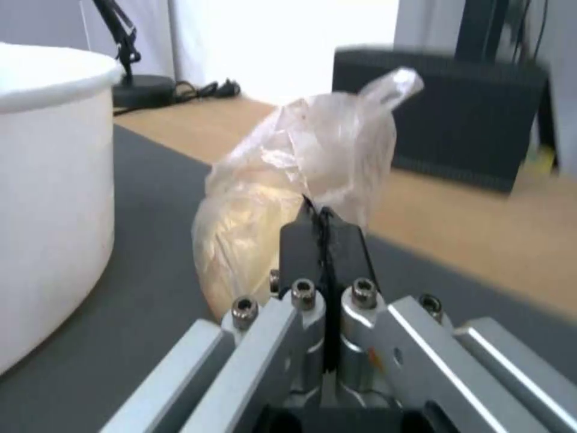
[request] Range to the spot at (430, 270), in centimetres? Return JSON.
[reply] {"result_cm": 20.5}
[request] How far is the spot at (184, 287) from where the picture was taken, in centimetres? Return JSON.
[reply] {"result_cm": 18.7}
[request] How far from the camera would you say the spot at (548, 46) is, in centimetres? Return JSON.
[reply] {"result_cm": 202.0}
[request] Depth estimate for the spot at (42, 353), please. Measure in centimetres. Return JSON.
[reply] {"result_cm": 14.8}
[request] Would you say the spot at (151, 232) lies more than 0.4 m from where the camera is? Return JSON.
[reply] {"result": false}
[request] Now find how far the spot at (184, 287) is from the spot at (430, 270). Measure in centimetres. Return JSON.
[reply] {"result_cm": 16.6}
